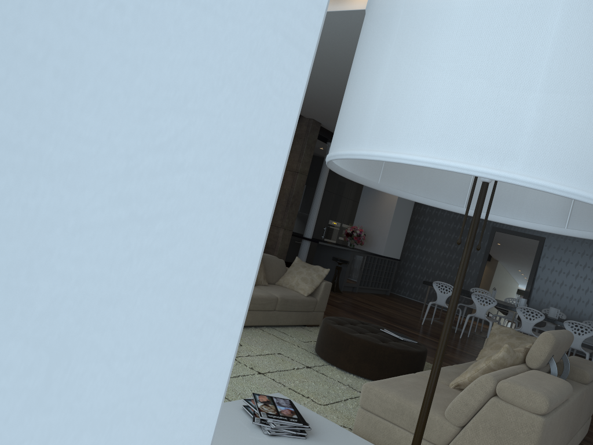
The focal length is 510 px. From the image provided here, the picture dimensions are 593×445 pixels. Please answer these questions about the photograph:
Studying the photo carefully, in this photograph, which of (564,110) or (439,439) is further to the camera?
(439,439)

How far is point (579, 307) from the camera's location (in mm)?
11092

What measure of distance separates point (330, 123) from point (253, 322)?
15.3 ft

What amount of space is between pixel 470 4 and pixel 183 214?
0.76 metres

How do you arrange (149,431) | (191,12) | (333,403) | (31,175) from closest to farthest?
1. (31,175)
2. (191,12)
3. (149,431)
4. (333,403)

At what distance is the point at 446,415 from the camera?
2817 millimetres

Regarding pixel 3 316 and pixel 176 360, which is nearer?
pixel 3 316

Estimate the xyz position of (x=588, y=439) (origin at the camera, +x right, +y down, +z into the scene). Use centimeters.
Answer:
(259, 193, 457)

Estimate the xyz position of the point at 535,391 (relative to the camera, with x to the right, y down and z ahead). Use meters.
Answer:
(1.22, 0.86, 2.61)

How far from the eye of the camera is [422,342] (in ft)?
23.9

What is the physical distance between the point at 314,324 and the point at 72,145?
6184mm

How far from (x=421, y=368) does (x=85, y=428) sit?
486cm

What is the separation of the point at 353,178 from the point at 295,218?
7775mm

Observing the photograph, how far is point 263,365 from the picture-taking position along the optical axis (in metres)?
4.15

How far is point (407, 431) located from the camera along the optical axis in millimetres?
2950

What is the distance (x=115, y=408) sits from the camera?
23cm

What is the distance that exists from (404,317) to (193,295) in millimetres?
9616

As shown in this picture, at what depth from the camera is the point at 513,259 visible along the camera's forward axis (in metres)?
12.0

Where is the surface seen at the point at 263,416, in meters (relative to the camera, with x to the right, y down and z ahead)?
(-0.16, 0.94, 2.48)

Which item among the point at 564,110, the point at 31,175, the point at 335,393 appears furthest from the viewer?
the point at 335,393

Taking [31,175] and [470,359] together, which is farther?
[470,359]

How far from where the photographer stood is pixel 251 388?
355 cm

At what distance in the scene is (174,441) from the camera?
26cm
